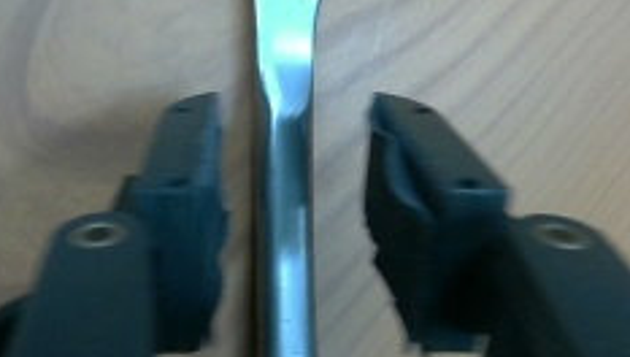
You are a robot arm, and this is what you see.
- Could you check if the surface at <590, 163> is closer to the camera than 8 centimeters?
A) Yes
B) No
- B
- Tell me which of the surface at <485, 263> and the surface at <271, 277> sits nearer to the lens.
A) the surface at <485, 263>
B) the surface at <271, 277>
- A
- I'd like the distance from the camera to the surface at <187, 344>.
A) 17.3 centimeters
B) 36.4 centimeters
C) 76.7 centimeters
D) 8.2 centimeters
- D
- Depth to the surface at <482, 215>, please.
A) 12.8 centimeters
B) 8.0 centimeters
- B
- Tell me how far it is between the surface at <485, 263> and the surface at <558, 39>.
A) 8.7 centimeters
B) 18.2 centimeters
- A
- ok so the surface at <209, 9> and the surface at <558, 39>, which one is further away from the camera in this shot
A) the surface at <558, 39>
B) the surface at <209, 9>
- A
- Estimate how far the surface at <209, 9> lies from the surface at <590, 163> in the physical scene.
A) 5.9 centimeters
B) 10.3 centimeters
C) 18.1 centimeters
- B
